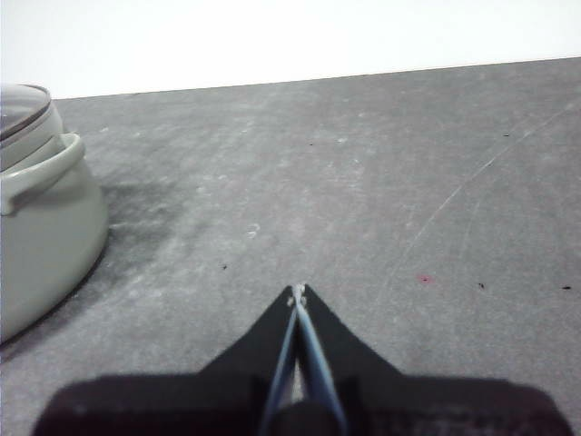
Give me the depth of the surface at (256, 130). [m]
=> 0.584 m.
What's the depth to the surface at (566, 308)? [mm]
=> 258 mm.
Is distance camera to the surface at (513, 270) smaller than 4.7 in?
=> No.
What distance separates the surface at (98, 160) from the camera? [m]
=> 0.574 m.
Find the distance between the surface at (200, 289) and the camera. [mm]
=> 322 mm.
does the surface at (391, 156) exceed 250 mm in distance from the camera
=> Yes.
